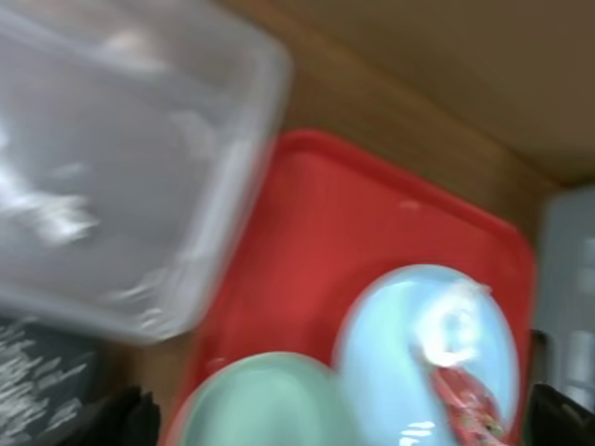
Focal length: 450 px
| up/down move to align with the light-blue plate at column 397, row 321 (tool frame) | 6 in down |
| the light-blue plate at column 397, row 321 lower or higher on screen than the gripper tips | Higher |
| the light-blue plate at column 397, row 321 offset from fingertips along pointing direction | 10 in |
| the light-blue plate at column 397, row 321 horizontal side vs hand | Right |
